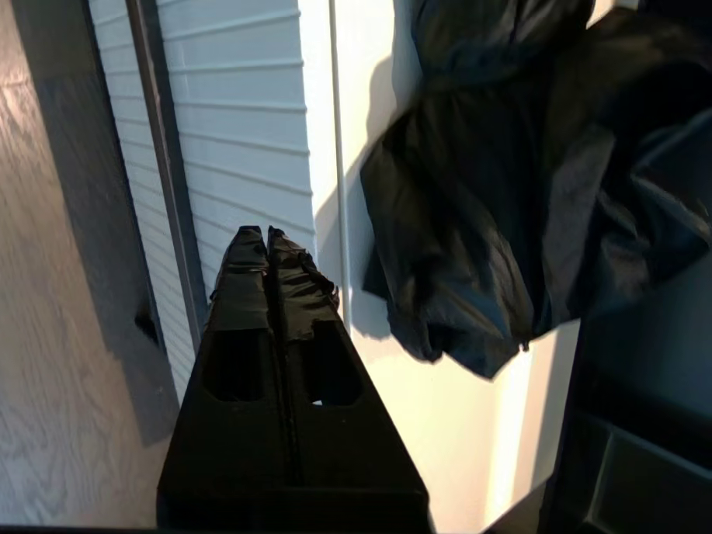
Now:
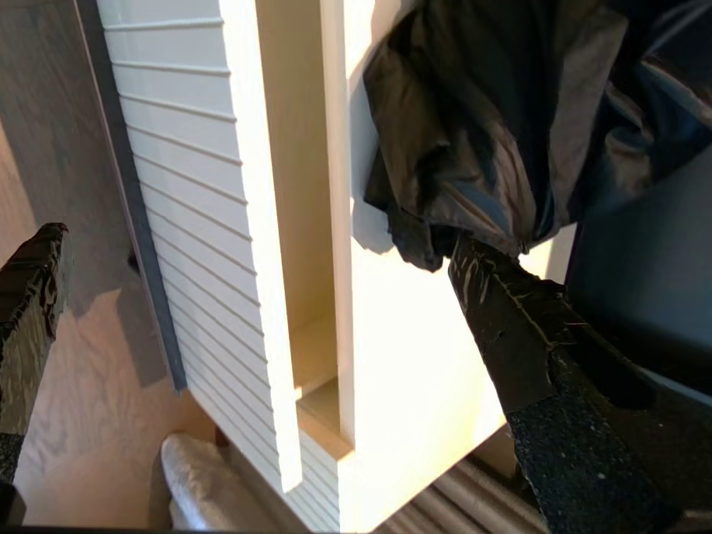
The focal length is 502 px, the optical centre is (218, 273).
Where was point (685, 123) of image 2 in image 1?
[680, 234]
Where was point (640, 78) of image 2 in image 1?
[636, 188]
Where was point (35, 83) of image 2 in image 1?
[49, 149]
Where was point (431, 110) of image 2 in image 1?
[425, 213]
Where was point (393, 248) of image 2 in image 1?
[392, 337]
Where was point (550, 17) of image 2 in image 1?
[538, 131]
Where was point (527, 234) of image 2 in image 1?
[526, 331]
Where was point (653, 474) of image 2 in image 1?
on the gripper
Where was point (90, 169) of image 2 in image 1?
[99, 230]
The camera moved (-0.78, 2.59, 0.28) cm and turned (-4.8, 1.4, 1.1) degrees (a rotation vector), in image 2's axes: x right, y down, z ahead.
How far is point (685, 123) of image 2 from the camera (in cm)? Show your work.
In image 1: (680, 234)
Lens distortion: small
Without the rotation = (680, 234) rotated by (4.8, -1.4, -1.1) degrees = (661, 184)
Disparity in y = 184 - 123 = 61 px
Pixels from centre = 184 - 273 = -89 px
Depth = (focal length · move down - pixels from centre · move ahead) / disparity = (502 · 2.59 - (-89) · 0.28) / 61 = (1300.18 - (-24.92)) / 61 = 1325.1 / 61 = 21.7 cm
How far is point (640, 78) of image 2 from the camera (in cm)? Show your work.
In image 1: (636, 188)
Lens distortion: small
Without the rotation = (636, 188) rotated by (4.8, -1.4, -1.1) degrees = (621, 138)
Disparity in y = 138 - 78 = 60 px
Pixels from centre = 138 - 273 = -135 px
Depth = (focal length · move down - pixels from centre · move ahead) / disparity = (502 · 2.59 - (-135) · 0.28) / 60 = (1300.18 - (-37.8)) / 60 = 1337.98 / 60 = 22.3 cm
